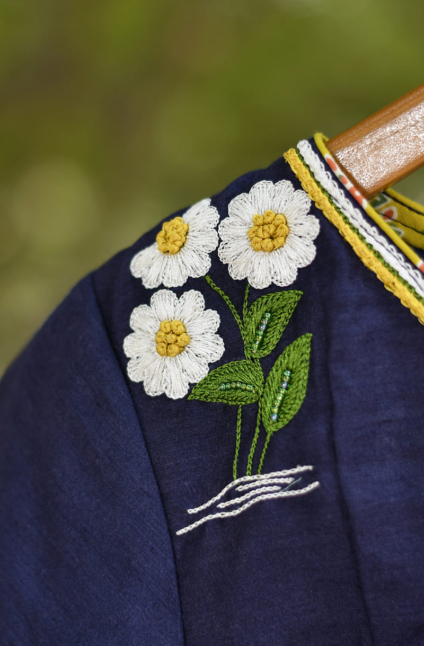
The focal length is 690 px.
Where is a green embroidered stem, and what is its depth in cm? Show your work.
Pixel: (254, 440)
Endpoints: (247, 475), (261, 398)
Span in pixels = √((261 − 247)² + (475 − 398)²) = 78 px
True span ≈ 3.0 cm
Distance from the camera = focal length × true span ÷ span in pixels = 690 × 3.0 ÷ 78 = 26.5 cm
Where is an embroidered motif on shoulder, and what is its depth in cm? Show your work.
Pixel: (196, 339)
Endpoints: (232, 200), (232, 515)
Span in pixels = 515 − 200 = 315 px
True span ≈ 12.4 cm
Distance from the camera = focal length × true span ÷ span in pixels = 690 × 12.4 ÷ 315 = 27.2 cm
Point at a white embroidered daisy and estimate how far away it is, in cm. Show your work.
Pixel: (268, 233)
Endpoints: (247, 279), (291, 183)
Span in pixels = √((291 − 247)² + (279 − 183)²) = 106 px
True span ≈ 4.1 cm
Distance from the camera = focal length × true span ÷ span in pixels = 690 × 4.1 ÷ 106 = 26.7 cm
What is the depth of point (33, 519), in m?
0.29
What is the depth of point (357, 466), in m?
0.25
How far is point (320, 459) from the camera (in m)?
0.26
